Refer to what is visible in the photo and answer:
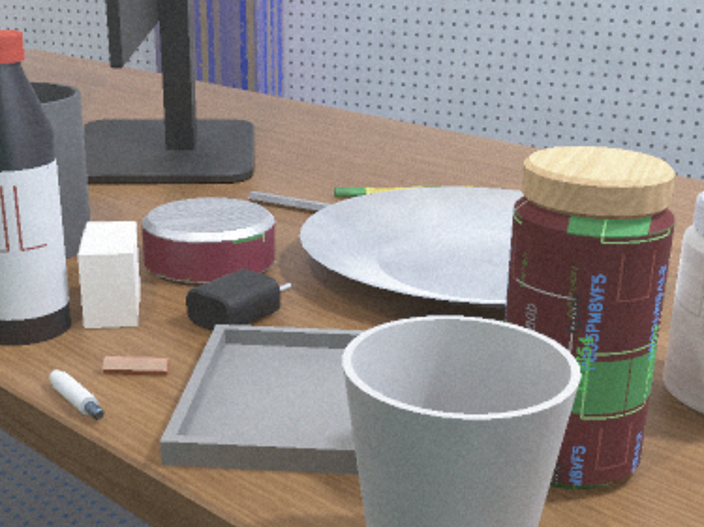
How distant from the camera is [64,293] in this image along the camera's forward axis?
548 mm

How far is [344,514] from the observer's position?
392mm

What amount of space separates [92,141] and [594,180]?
66.6 cm

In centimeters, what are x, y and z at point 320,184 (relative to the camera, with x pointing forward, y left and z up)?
(84.9, 2.7, 6.6)

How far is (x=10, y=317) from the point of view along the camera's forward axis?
529mm

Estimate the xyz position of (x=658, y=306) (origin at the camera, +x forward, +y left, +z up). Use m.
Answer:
(0.390, -0.120, -0.017)

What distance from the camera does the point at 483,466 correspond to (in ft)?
1.011

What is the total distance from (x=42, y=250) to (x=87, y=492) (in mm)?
1195

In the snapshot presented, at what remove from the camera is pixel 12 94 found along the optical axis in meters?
0.501

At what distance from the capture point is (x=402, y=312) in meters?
0.588

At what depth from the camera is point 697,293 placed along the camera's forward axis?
1.497 ft

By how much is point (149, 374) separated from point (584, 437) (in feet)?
0.732

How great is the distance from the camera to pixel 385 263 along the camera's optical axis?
65.6 centimetres
